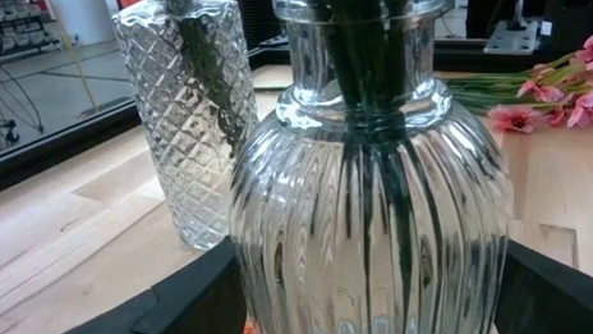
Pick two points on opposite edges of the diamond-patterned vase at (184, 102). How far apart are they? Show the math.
Real size: about 5.3 cm
Edge pixels: (140, 112), (252, 89)
Size in pixels = sqrt((252 - 140)^2 + (112 - 89)^2) = 114 px
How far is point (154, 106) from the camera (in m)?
0.183
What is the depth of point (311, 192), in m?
0.074
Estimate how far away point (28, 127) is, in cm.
280.7
